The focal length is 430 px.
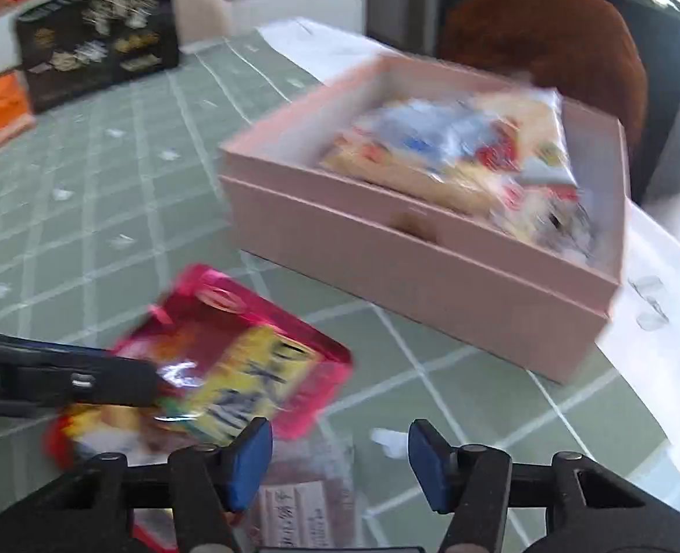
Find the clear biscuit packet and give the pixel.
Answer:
(305, 509)

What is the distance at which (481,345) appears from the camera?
19.9cm

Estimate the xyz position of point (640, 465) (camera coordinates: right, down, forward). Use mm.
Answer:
(143, 84, 154)

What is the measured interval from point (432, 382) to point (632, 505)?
0.131 m

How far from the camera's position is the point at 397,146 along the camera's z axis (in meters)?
0.234

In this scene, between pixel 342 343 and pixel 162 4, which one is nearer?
pixel 342 343

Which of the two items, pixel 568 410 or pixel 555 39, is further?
pixel 555 39

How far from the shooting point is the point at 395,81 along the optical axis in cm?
33.3

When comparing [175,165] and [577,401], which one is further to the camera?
[175,165]

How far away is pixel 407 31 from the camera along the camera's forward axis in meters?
2.901

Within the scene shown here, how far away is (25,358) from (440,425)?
0.527 ft

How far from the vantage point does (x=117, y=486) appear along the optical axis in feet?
0.222

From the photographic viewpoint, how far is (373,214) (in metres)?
0.187

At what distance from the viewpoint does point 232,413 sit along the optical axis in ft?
0.535

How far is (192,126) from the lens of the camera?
1.254 ft

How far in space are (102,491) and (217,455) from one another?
0.090 ft

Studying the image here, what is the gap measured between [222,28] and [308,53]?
421 mm

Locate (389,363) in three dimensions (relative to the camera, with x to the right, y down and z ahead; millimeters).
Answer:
(23, 40, 198)
